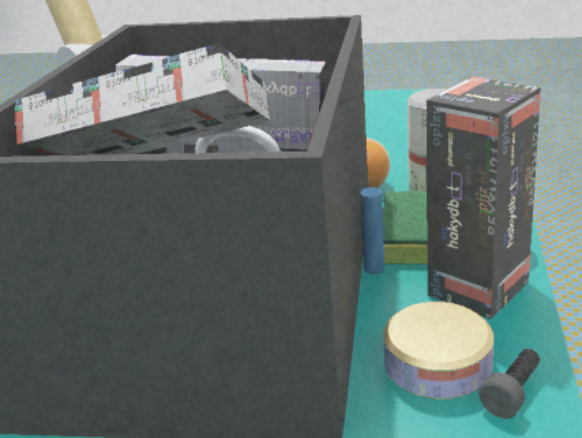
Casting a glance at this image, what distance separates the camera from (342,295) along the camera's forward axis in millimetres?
534

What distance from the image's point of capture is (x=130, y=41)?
0.785m

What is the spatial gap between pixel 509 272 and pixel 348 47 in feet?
0.801

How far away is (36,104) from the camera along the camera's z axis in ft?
1.827

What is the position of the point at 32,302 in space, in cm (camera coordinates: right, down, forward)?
(-17.3, 5.5, 50.0)

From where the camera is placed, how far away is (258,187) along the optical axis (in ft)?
1.423

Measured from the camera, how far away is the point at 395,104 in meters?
1.151

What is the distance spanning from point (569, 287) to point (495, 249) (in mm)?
1797

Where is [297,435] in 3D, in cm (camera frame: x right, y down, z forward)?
(0.5, 15.2, 52.2)

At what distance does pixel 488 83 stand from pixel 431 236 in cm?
14.1

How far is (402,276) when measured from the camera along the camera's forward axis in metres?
0.704

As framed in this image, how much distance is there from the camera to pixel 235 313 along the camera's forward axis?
479 mm

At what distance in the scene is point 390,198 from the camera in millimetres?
791

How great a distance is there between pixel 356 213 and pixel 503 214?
0.135 metres

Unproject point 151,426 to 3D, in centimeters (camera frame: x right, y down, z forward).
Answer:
(-10.0, 14.9, 53.7)

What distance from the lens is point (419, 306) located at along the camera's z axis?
1.962 ft

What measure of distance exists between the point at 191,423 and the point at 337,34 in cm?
42.3

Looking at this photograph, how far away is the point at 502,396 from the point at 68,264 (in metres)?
0.311
